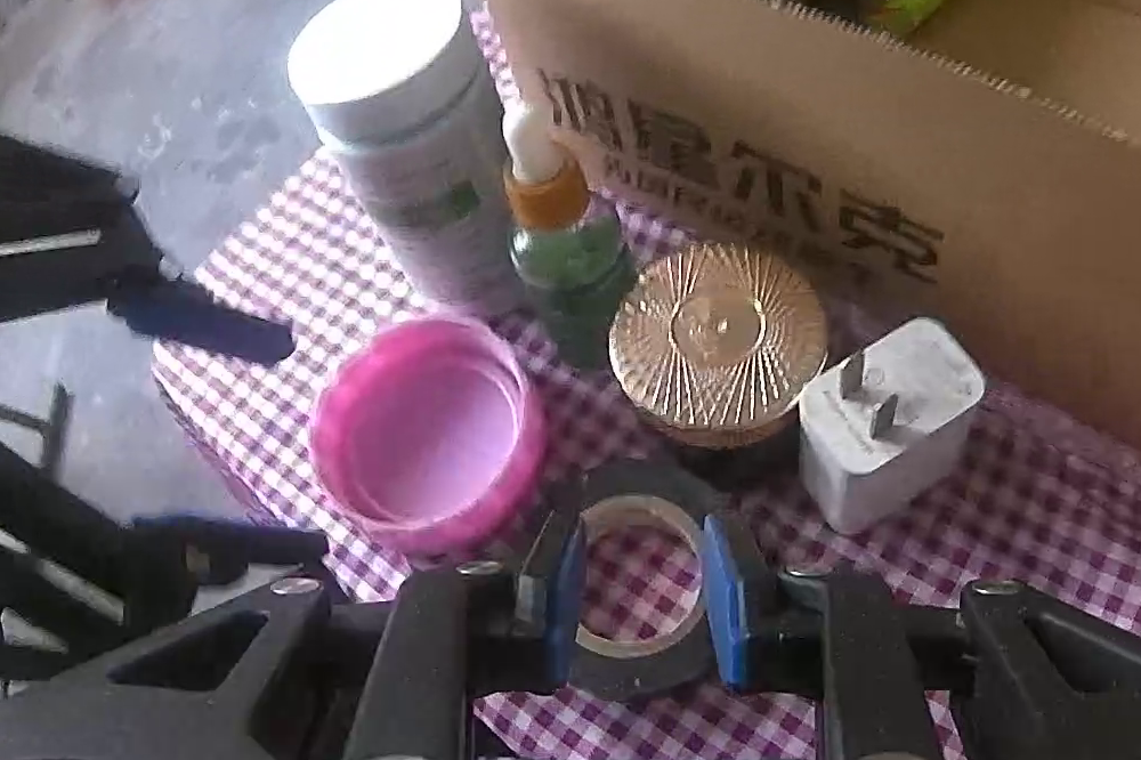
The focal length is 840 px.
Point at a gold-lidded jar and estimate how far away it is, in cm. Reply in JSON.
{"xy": [714, 338], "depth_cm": 22.1}
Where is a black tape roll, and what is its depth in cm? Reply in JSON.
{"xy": [642, 492], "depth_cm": 22.9}
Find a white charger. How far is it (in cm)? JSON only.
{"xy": [887, 422], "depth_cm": 19.6}
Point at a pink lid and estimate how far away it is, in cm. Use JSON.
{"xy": [423, 434], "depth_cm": 25.6}
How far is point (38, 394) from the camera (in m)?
0.917
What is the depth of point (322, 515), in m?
0.255
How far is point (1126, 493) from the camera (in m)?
0.216
